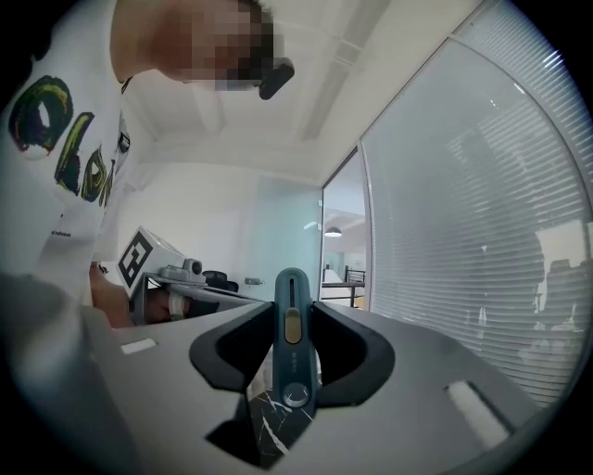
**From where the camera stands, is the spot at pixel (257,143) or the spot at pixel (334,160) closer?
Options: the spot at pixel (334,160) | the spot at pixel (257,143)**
the spot at pixel (334,160)

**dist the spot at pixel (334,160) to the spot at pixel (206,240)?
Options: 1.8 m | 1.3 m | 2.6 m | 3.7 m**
1.8 m

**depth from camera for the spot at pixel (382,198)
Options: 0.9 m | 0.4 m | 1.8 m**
0.9 m

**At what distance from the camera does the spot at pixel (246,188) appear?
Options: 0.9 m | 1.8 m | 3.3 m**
1.8 m

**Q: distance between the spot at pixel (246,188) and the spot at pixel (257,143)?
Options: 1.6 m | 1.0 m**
1.0 m

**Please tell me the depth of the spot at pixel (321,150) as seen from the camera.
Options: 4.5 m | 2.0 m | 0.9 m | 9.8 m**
2.0 m

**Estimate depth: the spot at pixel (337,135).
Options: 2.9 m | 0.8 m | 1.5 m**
1.5 m

